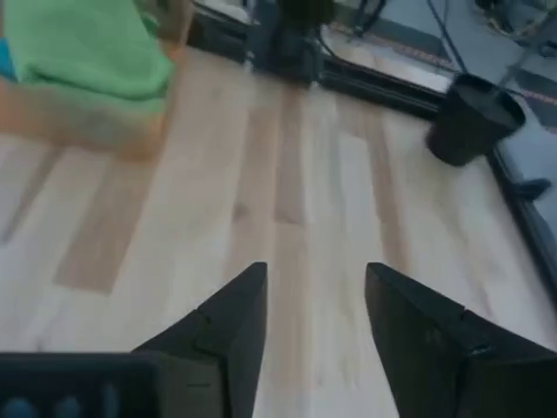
What's the camera depth reading for the tray located at [59, 116]?
Seen from the camera, the tray located at [59, 116] lies at a depth of 0.356 m.
Please report how much more distance separates the camera from pixel [229, 157] than from pixel [366, 325].
Along the depth axis, pixel [229, 157] lies beyond pixel [366, 325] by 0.083 m.
distance from camera to pixel [189, 139]?
Along the camera's viewing axis, pixel [189, 139] is 0.443 m out.
Q: distance between the tray located at [59, 116] and pixel [366, 325]?
A straight line from the tray located at [59, 116] to pixel [366, 325] would be 0.354 m long.
For this image, determine the depth of pixel [123, 55].
The estimated depth of pixel [123, 55] from the camera is 0.397 m.
Range to pixel [460, 99]?
The z-distance from the camera to pixel [460, 99] is 0.515 m.
distance camera pixel [192, 222]
Pixel [192, 222] is at a depth of 0.373 m.
